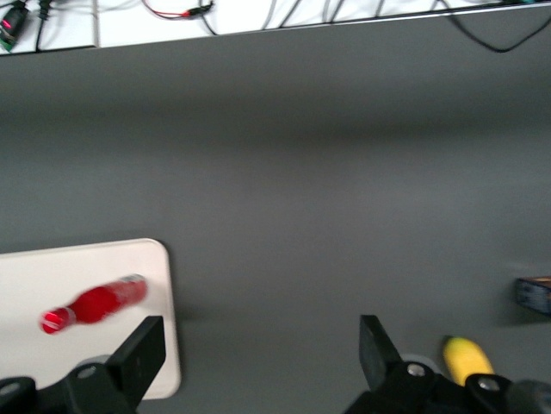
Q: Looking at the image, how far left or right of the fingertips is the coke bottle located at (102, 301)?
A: About 0.231 m to the left, I think.
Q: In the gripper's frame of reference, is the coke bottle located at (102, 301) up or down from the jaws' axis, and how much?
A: You'd move 0.109 m down.
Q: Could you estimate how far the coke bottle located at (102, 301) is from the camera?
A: It's roughly 0.443 m from the lens.
